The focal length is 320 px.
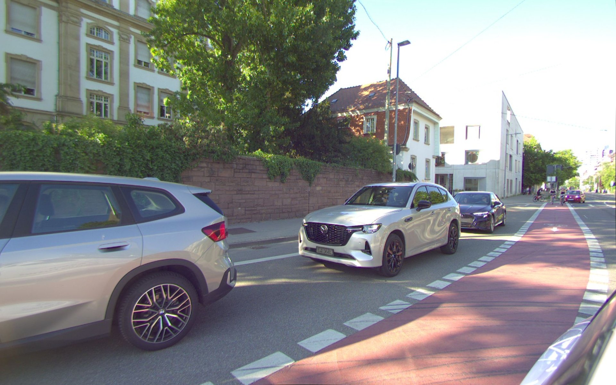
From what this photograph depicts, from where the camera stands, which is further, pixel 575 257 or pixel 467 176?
pixel 467 176

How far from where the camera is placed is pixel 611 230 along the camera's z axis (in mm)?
11352

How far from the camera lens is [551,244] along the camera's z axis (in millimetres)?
8595

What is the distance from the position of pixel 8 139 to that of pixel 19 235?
23.7 feet

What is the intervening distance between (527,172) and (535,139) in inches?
290

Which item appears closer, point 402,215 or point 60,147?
point 402,215

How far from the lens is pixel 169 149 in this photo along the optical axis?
9.64 metres

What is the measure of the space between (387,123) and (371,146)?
4.99m

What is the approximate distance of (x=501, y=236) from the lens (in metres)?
9.86

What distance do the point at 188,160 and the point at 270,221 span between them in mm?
3727

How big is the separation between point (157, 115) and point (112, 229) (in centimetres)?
3155

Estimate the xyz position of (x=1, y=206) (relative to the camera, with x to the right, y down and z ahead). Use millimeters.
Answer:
(-2440, 139, 2571)

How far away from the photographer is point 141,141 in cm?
919

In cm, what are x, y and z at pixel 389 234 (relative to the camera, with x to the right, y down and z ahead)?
(143, 73, 535)

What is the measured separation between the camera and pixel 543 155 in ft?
219

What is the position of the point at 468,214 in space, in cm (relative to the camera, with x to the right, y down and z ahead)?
(572, 87, 1105)

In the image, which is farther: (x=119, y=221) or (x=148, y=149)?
(x=148, y=149)

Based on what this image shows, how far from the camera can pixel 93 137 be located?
867 cm

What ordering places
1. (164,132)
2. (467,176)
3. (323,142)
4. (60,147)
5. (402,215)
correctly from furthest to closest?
(467,176)
(323,142)
(164,132)
(60,147)
(402,215)

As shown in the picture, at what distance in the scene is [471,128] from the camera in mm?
43426

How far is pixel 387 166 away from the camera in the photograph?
19.7m

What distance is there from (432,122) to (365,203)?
27422mm

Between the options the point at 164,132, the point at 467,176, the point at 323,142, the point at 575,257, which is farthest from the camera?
the point at 467,176
